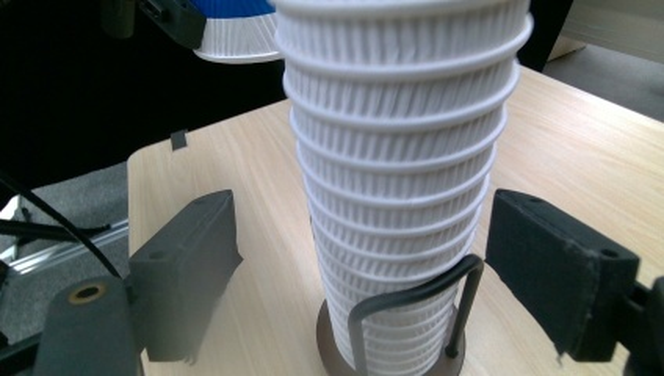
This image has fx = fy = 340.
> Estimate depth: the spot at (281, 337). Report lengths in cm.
26.5 centimeters.
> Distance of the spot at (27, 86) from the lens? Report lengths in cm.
108.0 centimeters.
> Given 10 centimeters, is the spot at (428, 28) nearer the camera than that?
Yes.
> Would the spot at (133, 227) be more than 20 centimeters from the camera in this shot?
Yes.
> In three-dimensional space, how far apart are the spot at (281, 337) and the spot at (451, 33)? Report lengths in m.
0.249 meters.
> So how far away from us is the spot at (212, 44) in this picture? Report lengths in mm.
191 millimeters.
